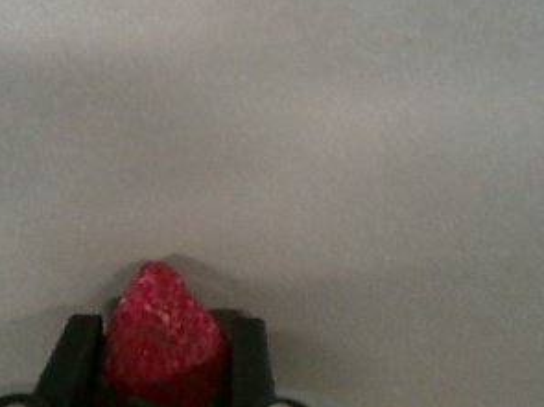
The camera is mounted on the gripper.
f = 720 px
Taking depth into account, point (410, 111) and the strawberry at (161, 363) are 73 mm apart.
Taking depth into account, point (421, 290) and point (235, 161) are 50 mm apart.
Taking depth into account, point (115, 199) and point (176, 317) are 29 mm apart.
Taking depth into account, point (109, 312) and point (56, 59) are 58 mm apart.
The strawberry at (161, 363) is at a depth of 145 mm.
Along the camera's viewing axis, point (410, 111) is 152 mm out.
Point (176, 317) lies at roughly 150 mm from the camera.
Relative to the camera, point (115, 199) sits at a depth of 155 mm.
